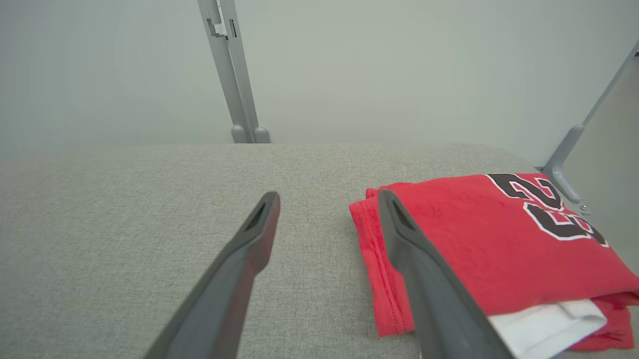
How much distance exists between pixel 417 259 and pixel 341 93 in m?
0.606

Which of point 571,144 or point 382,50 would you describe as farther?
point 571,144

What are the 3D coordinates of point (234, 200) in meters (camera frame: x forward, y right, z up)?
(0.296, -0.103, -0.028)

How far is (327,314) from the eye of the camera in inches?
7.89

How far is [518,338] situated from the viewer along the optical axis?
150mm

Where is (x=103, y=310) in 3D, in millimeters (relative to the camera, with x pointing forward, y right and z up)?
(201, -185, -115)

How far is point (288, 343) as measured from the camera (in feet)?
0.608

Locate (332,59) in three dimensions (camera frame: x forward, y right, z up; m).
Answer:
(0.577, 0.029, 0.278)

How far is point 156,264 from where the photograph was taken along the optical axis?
23.3 centimetres

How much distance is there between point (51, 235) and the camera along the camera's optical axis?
259 mm

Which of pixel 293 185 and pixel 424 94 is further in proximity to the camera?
pixel 424 94

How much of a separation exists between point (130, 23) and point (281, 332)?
71.3cm

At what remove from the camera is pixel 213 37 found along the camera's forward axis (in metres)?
0.561

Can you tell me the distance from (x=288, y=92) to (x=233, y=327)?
2.056ft

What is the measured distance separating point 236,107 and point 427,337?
0.705 metres

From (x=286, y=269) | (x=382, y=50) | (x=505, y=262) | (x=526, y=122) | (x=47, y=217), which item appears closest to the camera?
(x=505, y=262)

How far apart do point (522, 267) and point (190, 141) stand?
0.804 m

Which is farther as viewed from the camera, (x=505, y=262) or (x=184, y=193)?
(x=184, y=193)

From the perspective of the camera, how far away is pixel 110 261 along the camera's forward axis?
23.5cm

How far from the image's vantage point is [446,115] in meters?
0.667

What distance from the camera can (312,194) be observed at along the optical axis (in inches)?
11.97

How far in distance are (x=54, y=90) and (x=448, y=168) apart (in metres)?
0.989

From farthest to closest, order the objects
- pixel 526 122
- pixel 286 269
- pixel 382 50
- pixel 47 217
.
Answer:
pixel 526 122 → pixel 382 50 → pixel 47 217 → pixel 286 269
